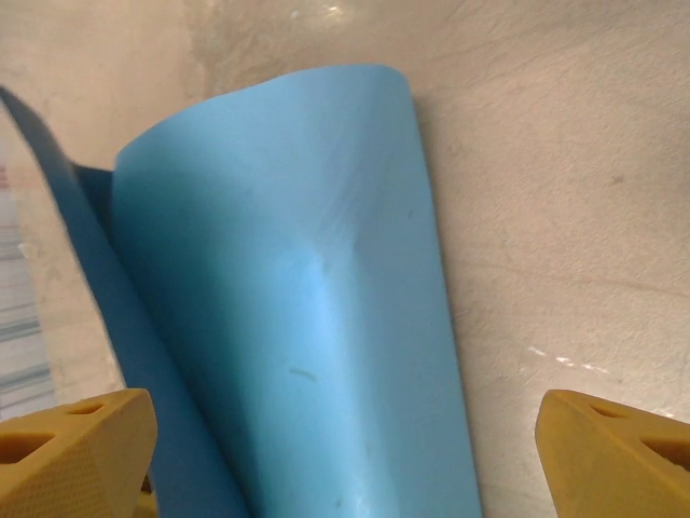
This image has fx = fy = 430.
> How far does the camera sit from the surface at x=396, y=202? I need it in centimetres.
14.4 centimetres
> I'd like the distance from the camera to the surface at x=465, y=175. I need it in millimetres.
170 millimetres
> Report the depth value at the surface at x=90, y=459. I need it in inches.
2.9 inches
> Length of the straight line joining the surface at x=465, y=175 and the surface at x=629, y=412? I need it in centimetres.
11.0 centimetres
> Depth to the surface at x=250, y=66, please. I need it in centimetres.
23.9 centimetres
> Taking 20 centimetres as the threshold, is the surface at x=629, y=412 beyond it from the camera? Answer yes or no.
no
